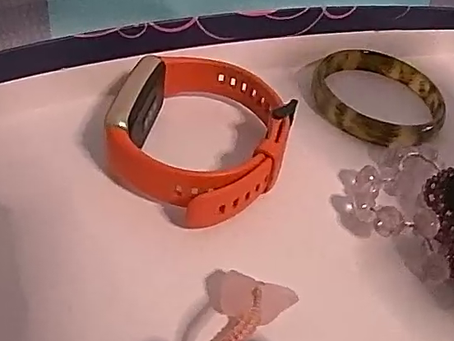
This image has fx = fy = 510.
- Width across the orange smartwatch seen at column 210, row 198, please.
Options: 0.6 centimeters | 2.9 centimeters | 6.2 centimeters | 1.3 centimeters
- 6.2 centimeters
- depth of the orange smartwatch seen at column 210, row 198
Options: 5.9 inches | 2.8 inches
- 5.9 inches
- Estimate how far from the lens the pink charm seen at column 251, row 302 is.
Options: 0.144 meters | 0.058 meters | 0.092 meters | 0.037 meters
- 0.144 meters
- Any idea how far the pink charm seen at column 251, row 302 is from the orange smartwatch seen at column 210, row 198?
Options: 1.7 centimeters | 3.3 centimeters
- 3.3 centimeters
